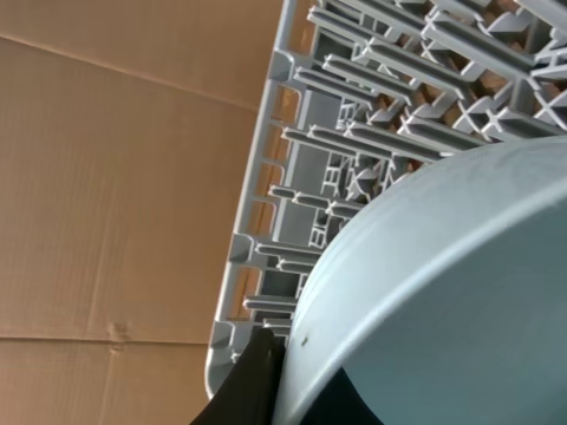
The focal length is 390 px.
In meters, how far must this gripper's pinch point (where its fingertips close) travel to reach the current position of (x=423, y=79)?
0.232

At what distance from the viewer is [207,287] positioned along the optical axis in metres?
0.601

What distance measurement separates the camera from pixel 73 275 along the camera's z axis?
523 mm

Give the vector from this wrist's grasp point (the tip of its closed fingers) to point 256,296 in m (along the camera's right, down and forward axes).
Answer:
(-0.024, 0.045, 0.263)

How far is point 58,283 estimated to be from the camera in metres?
0.517

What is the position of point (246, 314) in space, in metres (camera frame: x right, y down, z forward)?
(-0.040, 0.110, 0.412)

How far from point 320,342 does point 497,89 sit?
24.5 cm

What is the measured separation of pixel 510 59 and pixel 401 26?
4.66 inches

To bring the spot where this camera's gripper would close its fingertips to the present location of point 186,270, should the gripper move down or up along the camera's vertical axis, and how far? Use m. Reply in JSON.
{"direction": "down", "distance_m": 0.055}

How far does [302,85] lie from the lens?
39.1 cm

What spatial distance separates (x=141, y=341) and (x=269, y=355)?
56.8 centimetres

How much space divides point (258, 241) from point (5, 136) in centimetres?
34.1

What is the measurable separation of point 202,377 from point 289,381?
0.623 metres

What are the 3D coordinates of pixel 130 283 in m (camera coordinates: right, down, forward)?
(-0.222, 0.104, 0.555)

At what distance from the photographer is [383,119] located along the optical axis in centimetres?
34.0

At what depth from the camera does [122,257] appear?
544mm

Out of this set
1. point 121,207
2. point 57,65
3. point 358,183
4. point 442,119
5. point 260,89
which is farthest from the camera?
point 260,89

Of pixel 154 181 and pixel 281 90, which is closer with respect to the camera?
pixel 281 90

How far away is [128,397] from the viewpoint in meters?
0.586

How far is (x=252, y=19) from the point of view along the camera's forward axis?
1.810 ft

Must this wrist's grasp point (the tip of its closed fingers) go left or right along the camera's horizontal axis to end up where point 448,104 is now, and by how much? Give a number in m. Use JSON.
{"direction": "right", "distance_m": 0.123}

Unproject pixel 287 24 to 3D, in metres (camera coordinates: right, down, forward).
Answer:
(0.004, -0.187, 0.379)

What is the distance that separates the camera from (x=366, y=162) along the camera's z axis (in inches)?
14.28

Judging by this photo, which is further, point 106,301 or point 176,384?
point 176,384

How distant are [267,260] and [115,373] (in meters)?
0.346

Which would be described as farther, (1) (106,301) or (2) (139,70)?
(1) (106,301)

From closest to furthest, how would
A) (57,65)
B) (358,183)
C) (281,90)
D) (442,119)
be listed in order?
1. (442,119)
2. (358,183)
3. (281,90)
4. (57,65)
